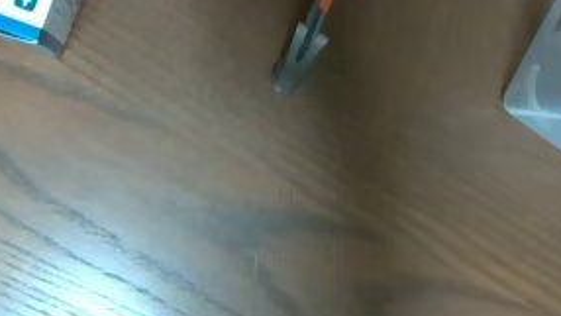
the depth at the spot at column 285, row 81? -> 13.9 inches.
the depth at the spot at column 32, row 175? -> 13.6 inches.
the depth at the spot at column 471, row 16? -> 14.9 inches.
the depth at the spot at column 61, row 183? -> 13.7 inches.
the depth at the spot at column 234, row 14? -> 14.1 inches.
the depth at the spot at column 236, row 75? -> 14.1 inches.
